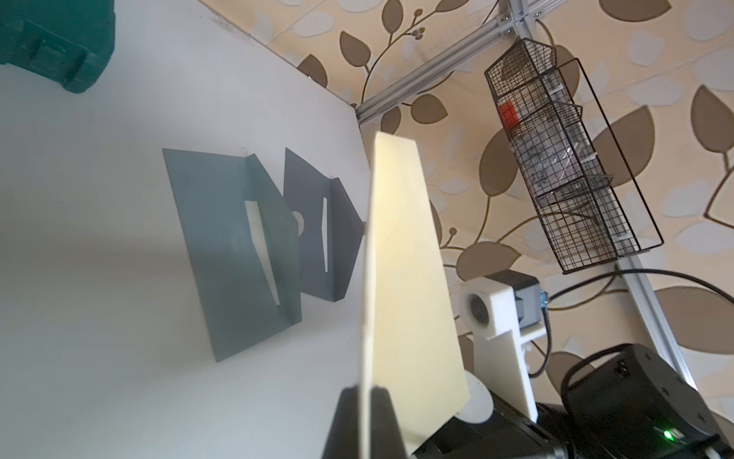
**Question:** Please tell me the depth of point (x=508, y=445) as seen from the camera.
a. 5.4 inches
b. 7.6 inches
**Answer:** b

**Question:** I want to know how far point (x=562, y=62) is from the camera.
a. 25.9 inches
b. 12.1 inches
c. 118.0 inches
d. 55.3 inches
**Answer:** a

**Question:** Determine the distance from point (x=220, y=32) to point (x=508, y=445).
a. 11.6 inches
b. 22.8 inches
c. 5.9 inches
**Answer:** b

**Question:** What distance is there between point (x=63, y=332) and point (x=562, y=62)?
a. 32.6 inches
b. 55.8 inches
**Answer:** a

